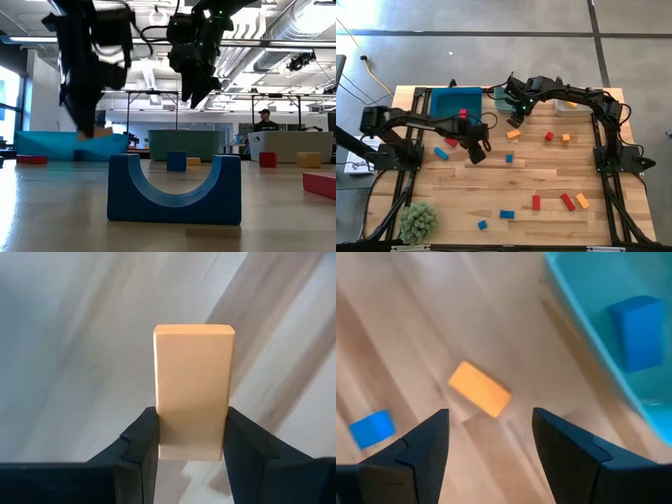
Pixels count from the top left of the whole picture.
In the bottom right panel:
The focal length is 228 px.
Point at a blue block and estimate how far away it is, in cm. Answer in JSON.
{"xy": [639, 331], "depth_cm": 19.5}
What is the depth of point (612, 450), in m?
0.064
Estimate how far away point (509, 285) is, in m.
0.232
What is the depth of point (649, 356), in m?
0.205
